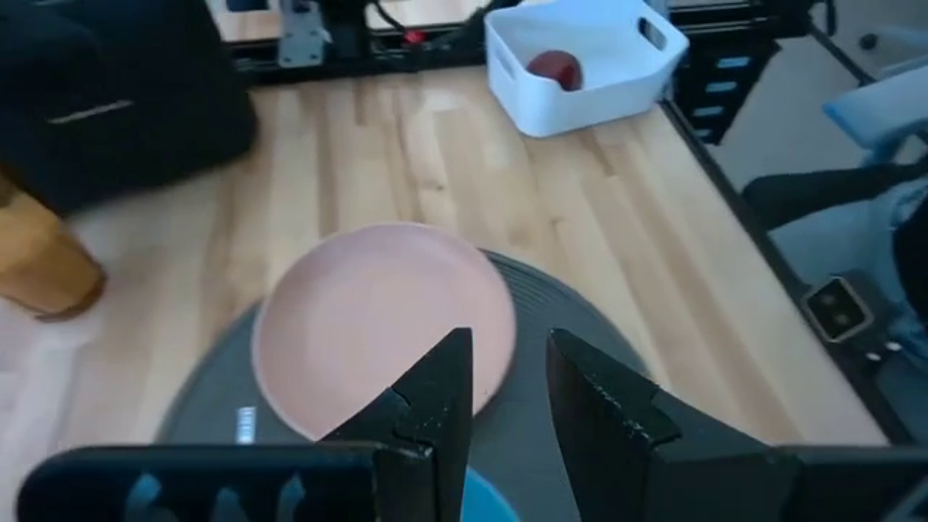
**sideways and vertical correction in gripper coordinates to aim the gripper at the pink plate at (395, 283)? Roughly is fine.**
7 centimeters to the left and 10 centimeters down

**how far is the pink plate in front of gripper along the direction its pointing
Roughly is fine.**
~28 centimeters

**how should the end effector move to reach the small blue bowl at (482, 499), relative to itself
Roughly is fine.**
0 centimeters to the left, 15 centimeters down and 10 centimeters forward

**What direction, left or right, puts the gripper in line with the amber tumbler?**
left

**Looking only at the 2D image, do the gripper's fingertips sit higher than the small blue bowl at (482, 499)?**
yes

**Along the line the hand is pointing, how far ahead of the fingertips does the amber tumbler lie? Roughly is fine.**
~23 centimeters

